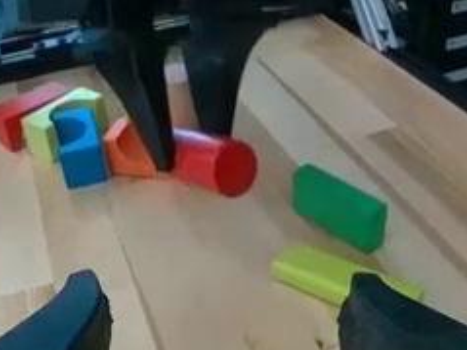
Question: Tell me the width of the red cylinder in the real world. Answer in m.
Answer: 0.026 meters

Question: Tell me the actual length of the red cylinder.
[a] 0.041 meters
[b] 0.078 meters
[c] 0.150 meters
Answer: [a]

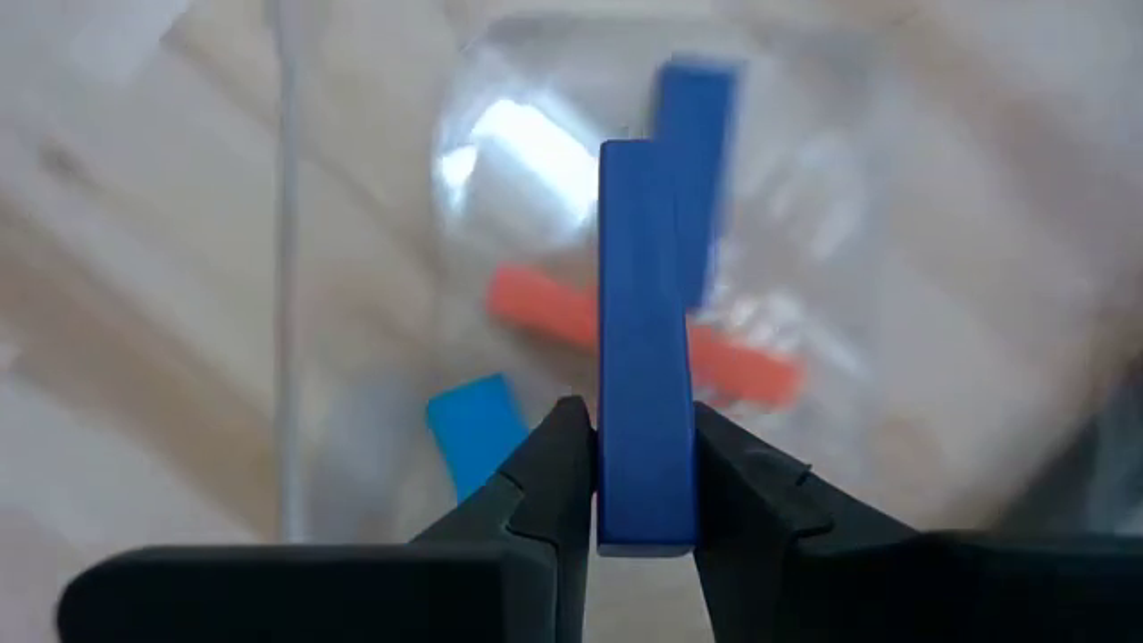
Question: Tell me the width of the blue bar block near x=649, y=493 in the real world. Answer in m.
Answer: 0.014 meters

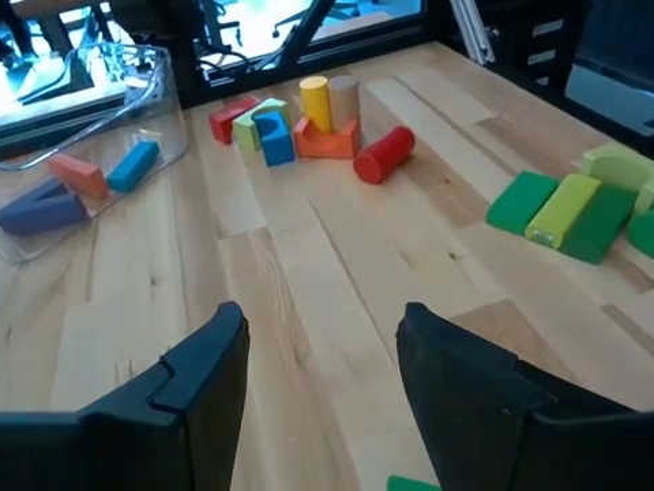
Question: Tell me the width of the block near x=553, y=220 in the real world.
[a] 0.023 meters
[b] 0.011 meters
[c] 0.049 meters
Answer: [a]

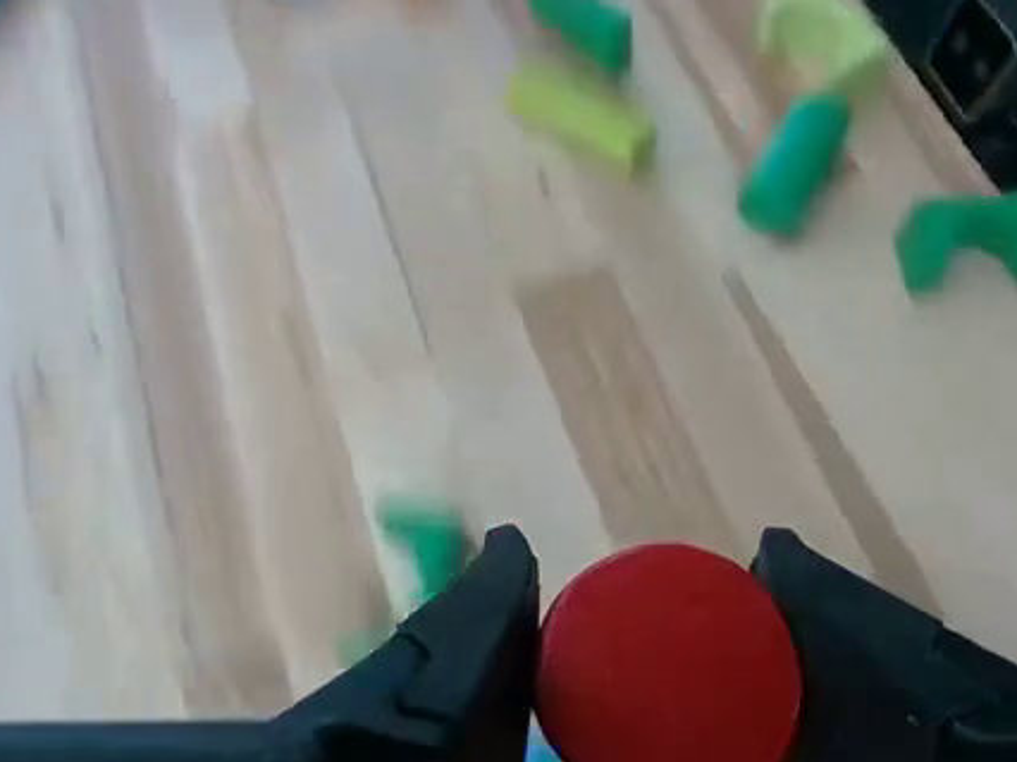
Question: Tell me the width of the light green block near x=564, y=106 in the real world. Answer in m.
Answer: 0.032 meters

